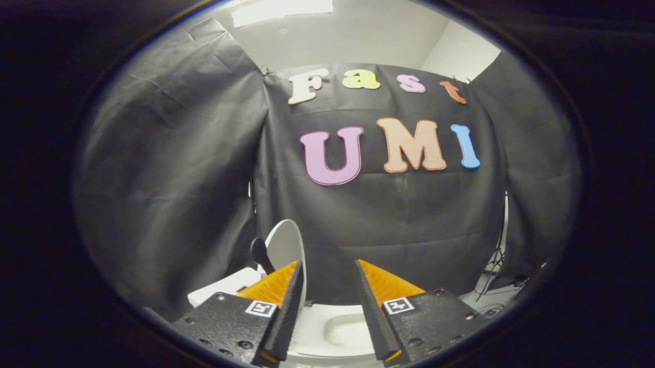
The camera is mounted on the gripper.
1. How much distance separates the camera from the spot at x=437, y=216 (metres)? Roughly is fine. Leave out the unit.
0.62
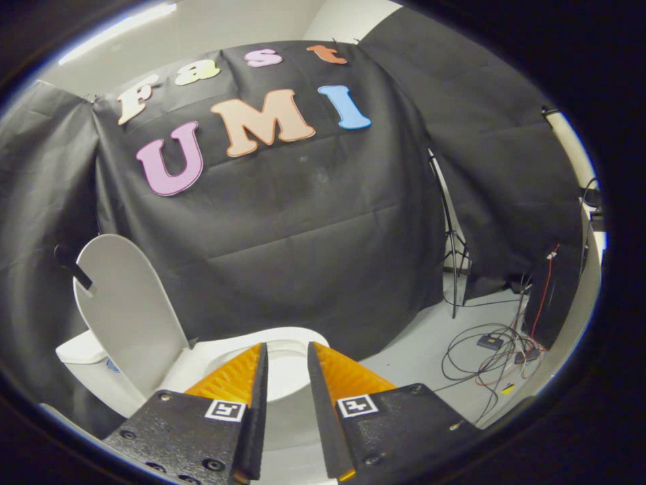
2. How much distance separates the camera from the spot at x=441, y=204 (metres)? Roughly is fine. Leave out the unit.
0.88
